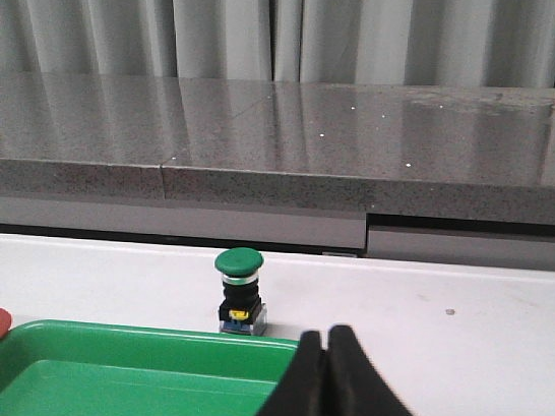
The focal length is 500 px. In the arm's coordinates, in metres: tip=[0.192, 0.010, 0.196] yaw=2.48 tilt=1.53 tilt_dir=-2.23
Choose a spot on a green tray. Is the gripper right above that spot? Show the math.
Green tray: at (107, 404)
Spot straight below the gripper: below the picture
Gap right in the picture: about -0.154 m
Gap up in the picture: about 0.184 m
Picture right, in the arm's axes = (cos(yaw), sin(yaw)) = (cos(2.48), sin(2.48)) = (-0.789, 0.614)
Picture up, in the arm's axes = (-sin(yaw), cos(yaw)) = (-0.614, -0.789)
Move = gap right * picture right + gap up * picture up = -0.154 * (-0.789, 0.614) + 0.184 * (-0.614, -0.789) = (0.009, -0.240) m
New position = tip + move = (0.192, 0.010) + (0.009, -0.240) = (0.201, -0.230) m
Length of the move = sqrt(0.009^2 + (-0.240)^2) = 0.240 m
Lined up (within 0.02 m)? 0.240 >= 0.02, so no
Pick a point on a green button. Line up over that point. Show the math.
Green button: at (238, 261)
Spot straight below the gripper: below the picture
Gap right in the picture: about -0.069 m
Gap up in the picture: about 0.254 m
Picture right, in the arm's axes = (cos(yaw), sin(yaw)) = (cos(2.48), sin(2.48)) = (-0.789, 0.614)
Picture up, in the arm's axes = (-sin(yaw), cos(yaw)) = (-0.614, -0.789)
Move = gap right * picture right + gap up * picture up = -0.069 * (-0.789, 0.614) + 0.254 * (-0.614, -0.789) = (-0.102, -0.243) m
New position = tip + move = (0.192, 0.010) + (-0.102, -0.243) = (0.090, -0.233) m
Length of the move = sqrt((-0.102)^2 + (-0.243)^2) = 0.264 m
Lined up before the move (within 0.02 m)? 0.264 >= 0.02, so no
